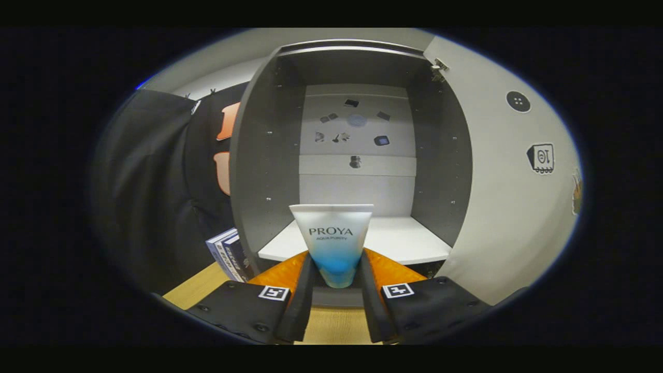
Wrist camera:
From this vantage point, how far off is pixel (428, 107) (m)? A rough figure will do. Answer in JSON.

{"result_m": 0.34}

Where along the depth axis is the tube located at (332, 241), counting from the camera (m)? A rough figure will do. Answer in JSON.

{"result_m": 0.11}

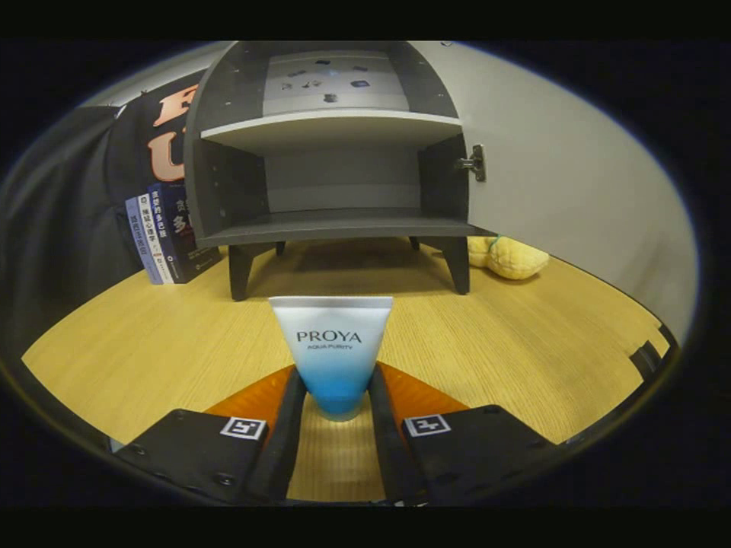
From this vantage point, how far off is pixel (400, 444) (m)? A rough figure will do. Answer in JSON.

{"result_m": 0.07}

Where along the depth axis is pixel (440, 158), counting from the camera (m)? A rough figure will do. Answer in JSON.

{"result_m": 0.41}

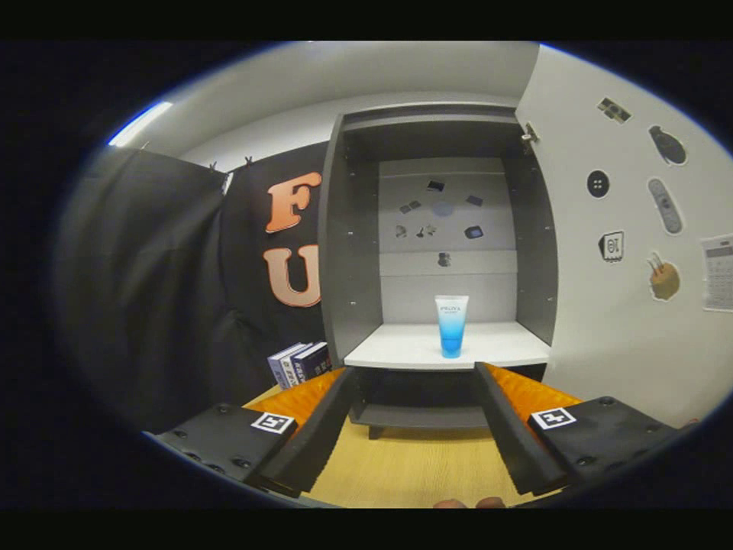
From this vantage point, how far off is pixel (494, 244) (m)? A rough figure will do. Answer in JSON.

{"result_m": 0.62}

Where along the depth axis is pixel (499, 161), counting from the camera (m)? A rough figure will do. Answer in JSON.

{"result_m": 0.59}

